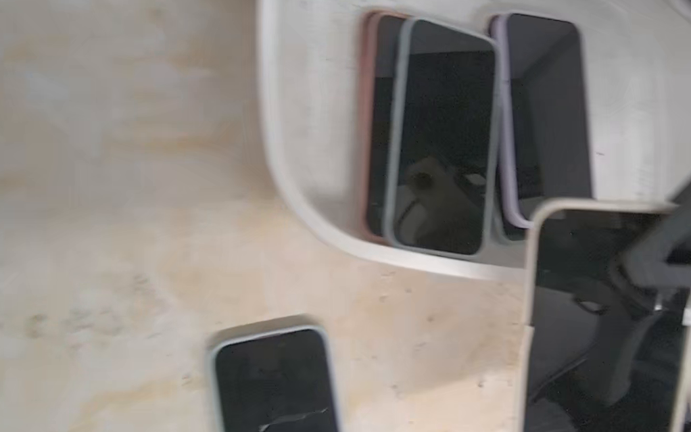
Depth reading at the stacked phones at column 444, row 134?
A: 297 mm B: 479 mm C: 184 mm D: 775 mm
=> A: 297 mm
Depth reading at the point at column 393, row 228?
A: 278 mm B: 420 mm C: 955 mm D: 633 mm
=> A: 278 mm
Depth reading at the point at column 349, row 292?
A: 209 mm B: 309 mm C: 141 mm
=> B: 309 mm
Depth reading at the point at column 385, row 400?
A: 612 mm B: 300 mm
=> B: 300 mm
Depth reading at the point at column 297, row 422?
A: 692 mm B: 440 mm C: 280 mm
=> C: 280 mm
